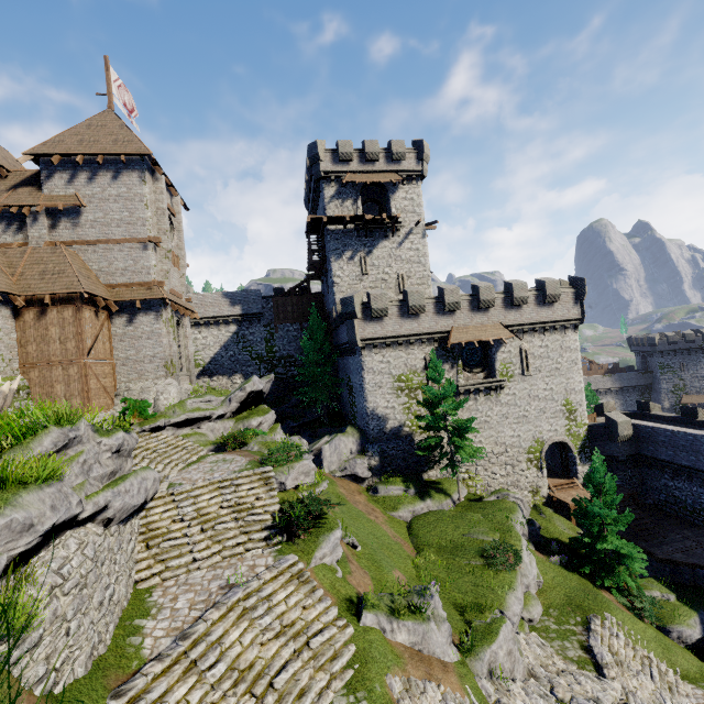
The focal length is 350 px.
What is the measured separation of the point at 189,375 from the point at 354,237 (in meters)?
19.0

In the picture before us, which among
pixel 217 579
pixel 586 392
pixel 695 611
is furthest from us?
pixel 586 392

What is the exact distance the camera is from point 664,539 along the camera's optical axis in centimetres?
2477

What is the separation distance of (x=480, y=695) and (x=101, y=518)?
11966 millimetres

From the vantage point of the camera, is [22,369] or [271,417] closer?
[22,369]

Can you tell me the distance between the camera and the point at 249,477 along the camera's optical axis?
49.7 feet

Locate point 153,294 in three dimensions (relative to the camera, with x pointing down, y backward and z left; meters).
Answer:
(-3.58, -21.83, 12.31)

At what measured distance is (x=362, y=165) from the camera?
33.1 m

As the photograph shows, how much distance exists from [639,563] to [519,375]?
46.2 ft

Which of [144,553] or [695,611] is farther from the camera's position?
[695,611]

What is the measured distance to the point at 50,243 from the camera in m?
20.6

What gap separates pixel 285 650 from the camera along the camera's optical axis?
9.23 metres

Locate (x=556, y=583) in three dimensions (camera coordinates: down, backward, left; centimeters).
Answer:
(1309, -1991, -1154)

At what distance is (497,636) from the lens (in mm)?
12914

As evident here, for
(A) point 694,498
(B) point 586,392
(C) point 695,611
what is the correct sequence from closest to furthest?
(C) point 695,611 < (A) point 694,498 < (B) point 586,392

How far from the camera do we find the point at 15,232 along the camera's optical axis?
2103 cm

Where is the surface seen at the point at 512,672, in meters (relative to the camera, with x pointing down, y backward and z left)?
(11.47, -12.59, -5.72)

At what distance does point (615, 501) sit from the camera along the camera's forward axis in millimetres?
21016

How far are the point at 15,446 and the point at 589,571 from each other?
90.5 ft

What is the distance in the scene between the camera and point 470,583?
16.9 m

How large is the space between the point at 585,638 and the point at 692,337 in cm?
7008

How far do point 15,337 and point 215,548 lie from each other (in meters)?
15.7
